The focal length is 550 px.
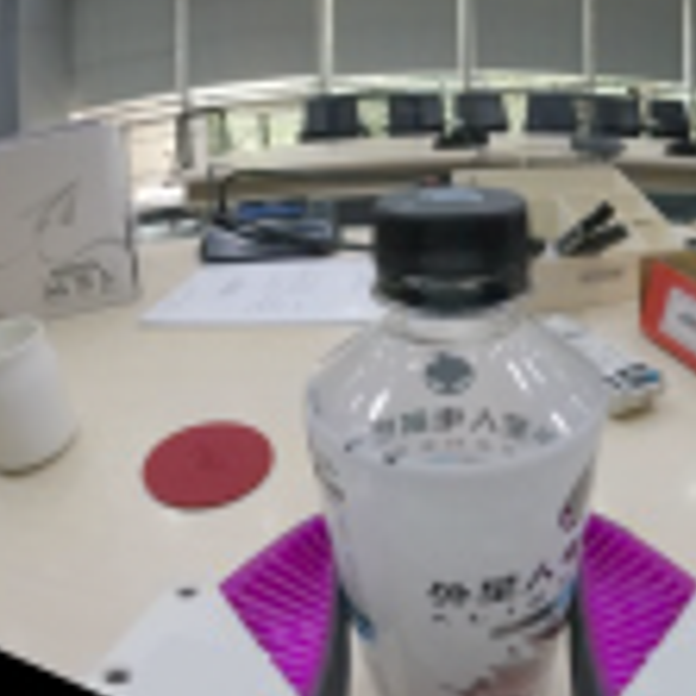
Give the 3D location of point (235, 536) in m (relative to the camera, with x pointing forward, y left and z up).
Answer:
(0.285, 0.065, -0.103)

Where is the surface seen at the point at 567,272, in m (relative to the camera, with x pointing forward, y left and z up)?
(0.497, -0.211, 0.072)

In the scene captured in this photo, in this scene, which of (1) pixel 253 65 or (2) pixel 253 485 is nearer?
(2) pixel 253 485

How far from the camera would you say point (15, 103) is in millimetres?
3678

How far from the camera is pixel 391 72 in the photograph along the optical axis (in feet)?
15.363

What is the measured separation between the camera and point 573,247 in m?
0.485

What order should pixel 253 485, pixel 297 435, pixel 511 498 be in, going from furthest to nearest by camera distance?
1. pixel 297 435
2. pixel 253 485
3. pixel 511 498

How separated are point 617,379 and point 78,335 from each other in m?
0.542

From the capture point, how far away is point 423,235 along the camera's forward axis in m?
0.082

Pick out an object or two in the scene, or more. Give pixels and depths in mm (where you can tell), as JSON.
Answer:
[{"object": "white cup", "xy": [15, 391], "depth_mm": 321}, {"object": "dark cap", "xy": [454, 241], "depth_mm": 81}, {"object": "red coaster", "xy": [210, 460], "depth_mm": 350}, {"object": "clear water bottle", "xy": [454, 479]}]

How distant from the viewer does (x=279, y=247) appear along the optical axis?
0.753 m

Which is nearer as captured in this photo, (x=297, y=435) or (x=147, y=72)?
(x=297, y=435)

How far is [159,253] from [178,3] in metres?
4.784

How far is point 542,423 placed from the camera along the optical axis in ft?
0.267

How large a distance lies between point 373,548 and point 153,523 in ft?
0.807

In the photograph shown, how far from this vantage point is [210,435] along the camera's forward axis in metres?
0.375

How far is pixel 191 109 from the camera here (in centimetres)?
449.8

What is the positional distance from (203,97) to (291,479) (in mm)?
5166
